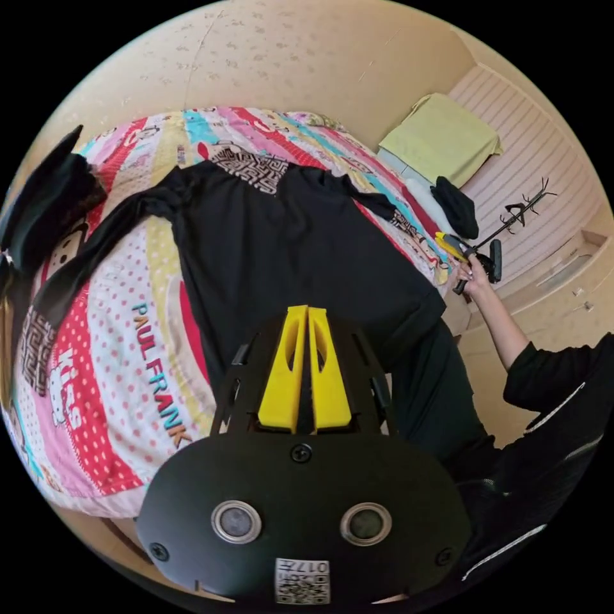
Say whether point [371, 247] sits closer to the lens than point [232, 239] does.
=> No.
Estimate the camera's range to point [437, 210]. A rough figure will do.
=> 586 mm.
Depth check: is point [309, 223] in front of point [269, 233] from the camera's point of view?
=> No.
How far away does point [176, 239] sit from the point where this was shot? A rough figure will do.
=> 223 mm.
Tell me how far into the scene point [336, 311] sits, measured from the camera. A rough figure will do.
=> 274 mm.
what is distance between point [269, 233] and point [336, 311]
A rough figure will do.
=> 176 mm.
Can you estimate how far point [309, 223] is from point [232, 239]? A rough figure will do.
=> 160 mm.
